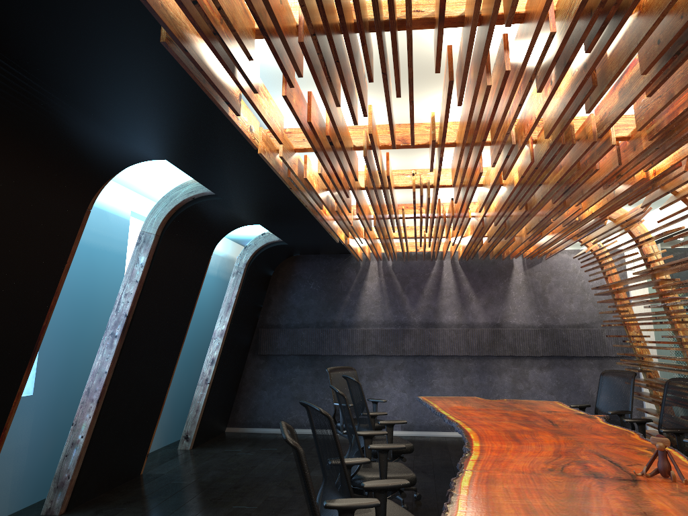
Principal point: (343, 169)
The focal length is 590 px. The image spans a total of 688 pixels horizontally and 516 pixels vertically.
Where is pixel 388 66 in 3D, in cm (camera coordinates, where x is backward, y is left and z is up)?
(-316, -24, 55)

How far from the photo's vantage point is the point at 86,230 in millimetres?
7002

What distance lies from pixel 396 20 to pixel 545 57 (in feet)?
2.70

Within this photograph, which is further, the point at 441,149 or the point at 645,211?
the point at 645,211

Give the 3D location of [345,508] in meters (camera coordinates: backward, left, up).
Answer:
(-3.00, -0.01, -1.72)

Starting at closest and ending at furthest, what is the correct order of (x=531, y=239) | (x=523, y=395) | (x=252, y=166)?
(x=252, y=166)
(x=531, y=239)
(x=523, y=395)

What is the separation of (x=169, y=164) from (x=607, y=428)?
17.4 ft

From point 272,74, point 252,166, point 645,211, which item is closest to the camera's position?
point 272,74

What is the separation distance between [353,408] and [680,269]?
14.1 ft

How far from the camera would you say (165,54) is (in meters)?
3.07

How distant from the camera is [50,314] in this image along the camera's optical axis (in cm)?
473

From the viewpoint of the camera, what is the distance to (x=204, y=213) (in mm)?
6722

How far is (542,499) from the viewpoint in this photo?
3.07 metres

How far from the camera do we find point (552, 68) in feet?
9.53

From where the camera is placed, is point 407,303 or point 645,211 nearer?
point 645,211

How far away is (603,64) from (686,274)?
6781 millimetres

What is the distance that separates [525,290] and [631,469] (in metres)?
6.69

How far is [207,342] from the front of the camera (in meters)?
10.9

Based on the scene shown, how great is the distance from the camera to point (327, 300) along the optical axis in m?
10.7

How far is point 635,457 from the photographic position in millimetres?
4105

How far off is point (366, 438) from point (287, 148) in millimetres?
2696

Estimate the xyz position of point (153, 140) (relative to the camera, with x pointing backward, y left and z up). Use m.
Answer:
(-4.40, 1.42, 0.22)

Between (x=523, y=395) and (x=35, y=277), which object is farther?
(x=523, y=395)
